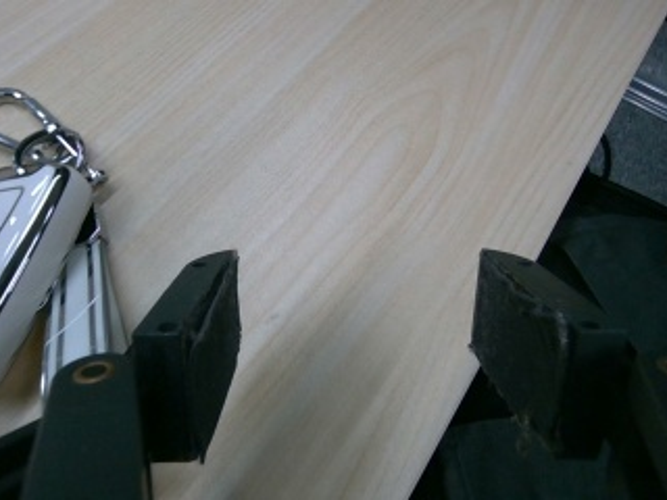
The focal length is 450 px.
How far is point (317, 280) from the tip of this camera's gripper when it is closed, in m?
0.031

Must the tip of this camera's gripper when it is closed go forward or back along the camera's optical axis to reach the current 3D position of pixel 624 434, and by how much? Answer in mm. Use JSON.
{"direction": "back", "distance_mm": 48}

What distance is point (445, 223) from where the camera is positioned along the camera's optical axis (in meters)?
0.156

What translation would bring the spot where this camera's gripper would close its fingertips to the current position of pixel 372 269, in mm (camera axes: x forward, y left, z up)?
(32, -5, 1)

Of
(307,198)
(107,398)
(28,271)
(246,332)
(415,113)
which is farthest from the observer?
(415,113)

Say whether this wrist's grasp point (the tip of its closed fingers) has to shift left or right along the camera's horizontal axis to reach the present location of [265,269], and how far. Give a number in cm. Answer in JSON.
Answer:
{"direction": "left", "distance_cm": 2.8}

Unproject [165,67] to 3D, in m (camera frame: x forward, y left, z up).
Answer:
(0.171, 0.064, 0.070)

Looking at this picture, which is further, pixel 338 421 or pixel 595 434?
pixel 338 421

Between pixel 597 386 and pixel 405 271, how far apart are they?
0.082 meters

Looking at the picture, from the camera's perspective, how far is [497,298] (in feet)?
0.296

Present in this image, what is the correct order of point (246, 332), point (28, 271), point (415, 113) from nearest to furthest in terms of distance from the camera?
point (28, 271)
point (246, 332)
point (415, 113)

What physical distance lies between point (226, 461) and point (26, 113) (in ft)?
0.451

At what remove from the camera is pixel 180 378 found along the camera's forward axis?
0.068 m

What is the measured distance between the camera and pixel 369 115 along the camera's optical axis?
0.566 feet

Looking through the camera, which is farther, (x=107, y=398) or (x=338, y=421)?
(x=338, y=421)

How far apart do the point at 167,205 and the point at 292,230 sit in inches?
1.65

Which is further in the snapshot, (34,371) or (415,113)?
(415,113)

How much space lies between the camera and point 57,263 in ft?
0.400

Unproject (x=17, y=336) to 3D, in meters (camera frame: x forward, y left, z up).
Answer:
(0.113, 0.081, -0.022)

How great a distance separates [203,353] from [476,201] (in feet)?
0.387

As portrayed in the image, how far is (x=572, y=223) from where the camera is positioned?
0.931ft

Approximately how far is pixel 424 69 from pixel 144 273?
13.4 cm

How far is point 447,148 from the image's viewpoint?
170mm

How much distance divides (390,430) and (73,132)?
139 mm

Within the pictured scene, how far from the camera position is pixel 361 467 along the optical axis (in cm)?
12.2

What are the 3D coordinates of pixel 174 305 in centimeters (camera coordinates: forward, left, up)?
(7.6, 2.7, -0.9)

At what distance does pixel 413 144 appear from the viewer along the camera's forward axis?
0.169 m
